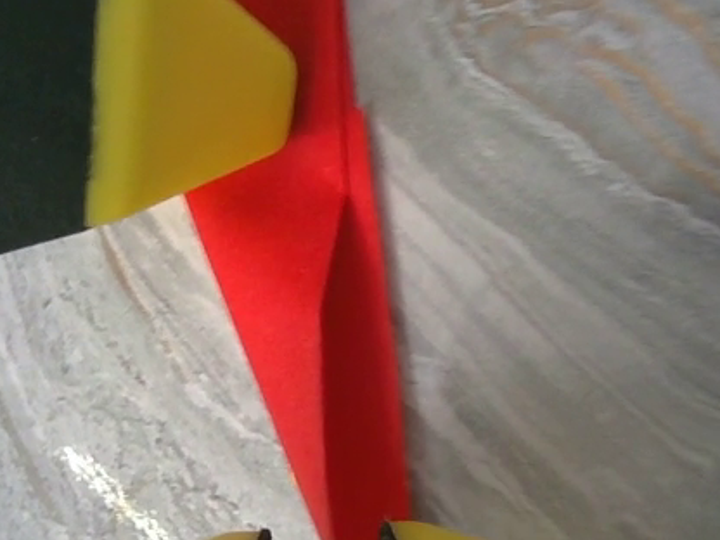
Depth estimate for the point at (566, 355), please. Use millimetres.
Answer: Around 97 millimetres.
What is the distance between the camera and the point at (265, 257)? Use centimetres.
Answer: Around 11.7 centimetres.
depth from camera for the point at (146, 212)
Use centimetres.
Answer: Around 13.3 centimetres.
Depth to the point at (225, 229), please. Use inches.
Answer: Around 4.8 inches.
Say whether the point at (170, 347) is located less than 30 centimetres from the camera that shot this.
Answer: Yes.
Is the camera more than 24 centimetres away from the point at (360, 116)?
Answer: No.
